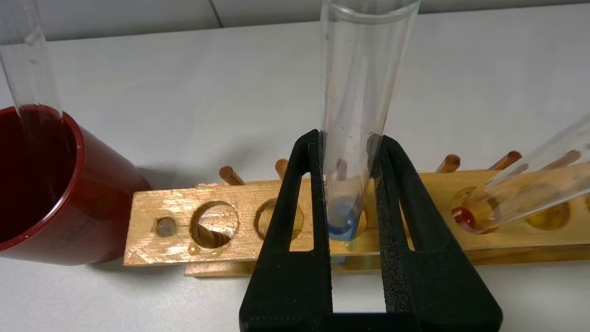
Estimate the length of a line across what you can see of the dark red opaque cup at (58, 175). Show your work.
Physical span ≈ 8.4 cm
Opposite edges: (50, 262), (65, 113)
Apparent span = √((65 − 50)² + (262 − 113)²) = 150 px
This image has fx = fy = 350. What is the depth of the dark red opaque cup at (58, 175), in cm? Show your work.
Depth = focal length × physical span ÷ apparent span = 350 × 8.4 ÷ 150 = 19.6 cm
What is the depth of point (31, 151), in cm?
21.6
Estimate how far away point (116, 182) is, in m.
0.21
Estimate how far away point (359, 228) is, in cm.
15.1
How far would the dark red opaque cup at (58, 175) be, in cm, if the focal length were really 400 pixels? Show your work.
Depth = focal length × physical span ÷ apparent span = 400 × 8.4 ÷ 150 = 22.4 cm
